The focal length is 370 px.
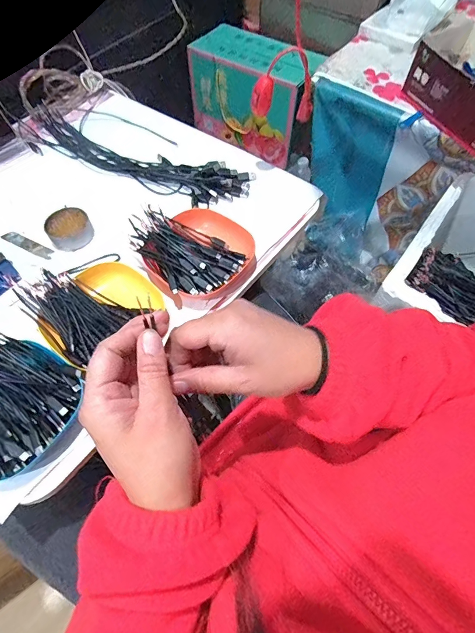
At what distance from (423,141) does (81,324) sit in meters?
0.669

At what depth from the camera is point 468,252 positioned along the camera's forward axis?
0.787 metres

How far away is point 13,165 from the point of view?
0.633 meters

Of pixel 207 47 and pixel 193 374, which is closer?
pixel 193 374

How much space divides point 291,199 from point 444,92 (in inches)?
12.47

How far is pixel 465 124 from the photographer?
61.3 centimetres

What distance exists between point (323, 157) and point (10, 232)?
65.0 cm

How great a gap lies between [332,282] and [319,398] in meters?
0.608

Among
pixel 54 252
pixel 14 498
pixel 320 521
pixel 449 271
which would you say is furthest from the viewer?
pixel 449 271

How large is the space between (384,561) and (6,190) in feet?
2.291

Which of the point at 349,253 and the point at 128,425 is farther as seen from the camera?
the point at 349,253

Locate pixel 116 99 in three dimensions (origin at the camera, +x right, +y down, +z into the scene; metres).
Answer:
(-0.243, -0.436, 0.736)

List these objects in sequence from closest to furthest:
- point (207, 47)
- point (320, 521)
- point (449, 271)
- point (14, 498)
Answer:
point (320, 521) < point (14, 498) < point (449, 271) < point (207, 47)

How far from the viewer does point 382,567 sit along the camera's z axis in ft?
0.657

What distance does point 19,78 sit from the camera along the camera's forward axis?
2.171ft

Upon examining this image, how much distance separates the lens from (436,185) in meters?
0.751

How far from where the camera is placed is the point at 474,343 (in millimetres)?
327

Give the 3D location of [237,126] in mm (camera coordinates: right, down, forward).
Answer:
(0, -522, 1007)

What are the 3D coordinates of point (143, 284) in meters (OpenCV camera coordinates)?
(-0.123, -0.042, 0.479)

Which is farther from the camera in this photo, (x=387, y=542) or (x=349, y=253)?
(x=349, y=253)

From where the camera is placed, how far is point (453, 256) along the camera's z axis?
770 mm

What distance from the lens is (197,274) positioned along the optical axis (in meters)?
0.471

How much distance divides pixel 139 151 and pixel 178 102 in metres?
0.477
